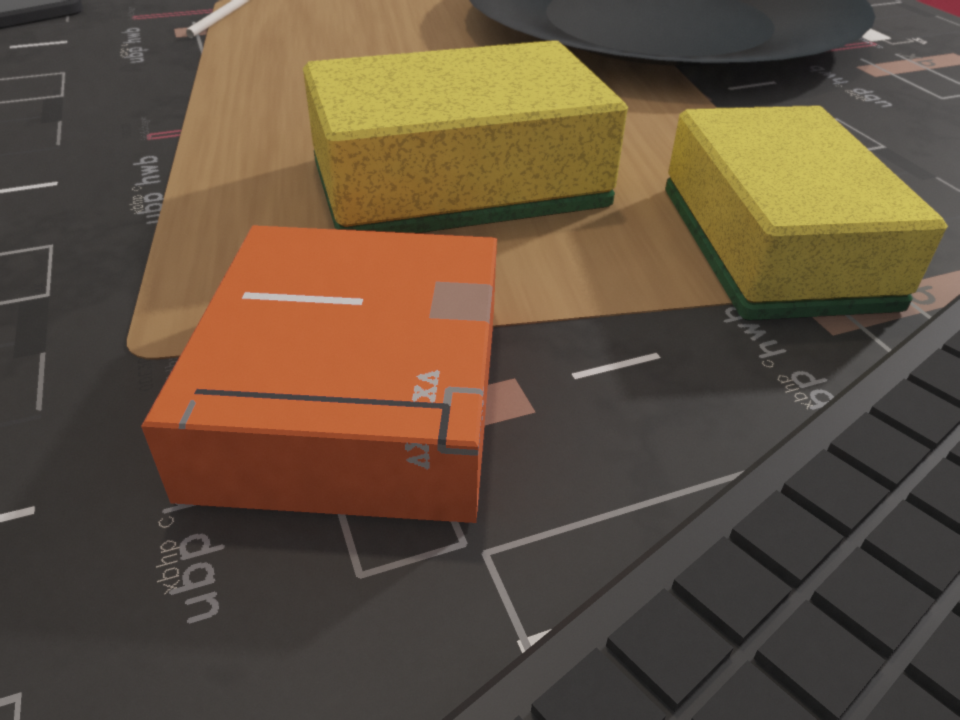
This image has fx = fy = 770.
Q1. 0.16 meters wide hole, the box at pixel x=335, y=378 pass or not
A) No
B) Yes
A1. B

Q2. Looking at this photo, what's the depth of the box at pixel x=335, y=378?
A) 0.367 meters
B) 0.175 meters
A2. B

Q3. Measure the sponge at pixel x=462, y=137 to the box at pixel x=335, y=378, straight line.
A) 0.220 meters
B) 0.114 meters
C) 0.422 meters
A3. B

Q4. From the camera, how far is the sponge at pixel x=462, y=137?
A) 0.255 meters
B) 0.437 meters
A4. A

